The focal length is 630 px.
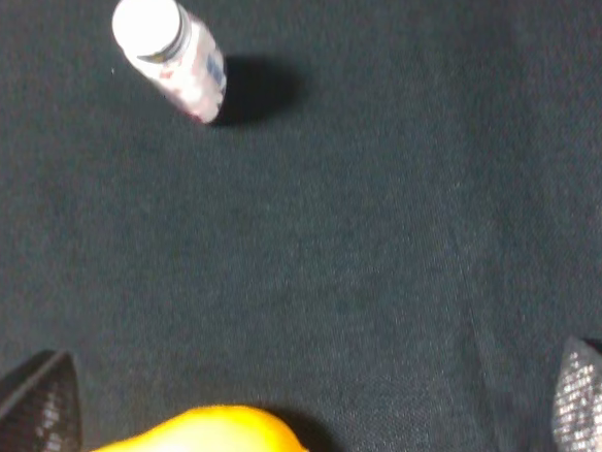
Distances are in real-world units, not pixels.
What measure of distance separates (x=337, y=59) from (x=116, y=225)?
0.158m

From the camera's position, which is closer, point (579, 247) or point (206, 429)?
point (206, 429)

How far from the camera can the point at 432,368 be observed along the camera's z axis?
33.2 centimetres

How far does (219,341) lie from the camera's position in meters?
0.345

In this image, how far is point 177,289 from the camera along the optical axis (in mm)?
352

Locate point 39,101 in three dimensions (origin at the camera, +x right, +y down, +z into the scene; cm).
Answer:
(-15.4, -7.3, 37.4)

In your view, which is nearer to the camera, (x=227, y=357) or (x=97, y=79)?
(x=227, y=357)

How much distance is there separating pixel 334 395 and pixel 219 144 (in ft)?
0.503

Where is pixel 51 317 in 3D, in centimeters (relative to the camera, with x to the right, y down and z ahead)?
(-14.1, 5.1, 35.6)

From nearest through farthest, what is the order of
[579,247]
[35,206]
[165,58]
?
[165,58] < [579,247] < [35,206]

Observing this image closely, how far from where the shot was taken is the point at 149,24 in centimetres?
28.9

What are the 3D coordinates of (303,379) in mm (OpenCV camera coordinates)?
(1, 82, 338)

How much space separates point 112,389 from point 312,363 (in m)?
0.111

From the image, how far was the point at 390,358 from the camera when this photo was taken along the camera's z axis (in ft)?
1.097

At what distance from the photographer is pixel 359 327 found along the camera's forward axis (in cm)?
33.8

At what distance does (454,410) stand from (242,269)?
134mm

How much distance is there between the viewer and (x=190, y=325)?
348mm

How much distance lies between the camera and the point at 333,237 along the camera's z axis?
1.137 feet

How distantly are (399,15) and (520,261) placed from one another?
0.152 m

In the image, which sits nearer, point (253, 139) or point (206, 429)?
point (206, 429)

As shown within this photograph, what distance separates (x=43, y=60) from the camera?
378mm

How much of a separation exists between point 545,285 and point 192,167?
203mm

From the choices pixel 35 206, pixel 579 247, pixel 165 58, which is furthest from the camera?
pixel 35 206
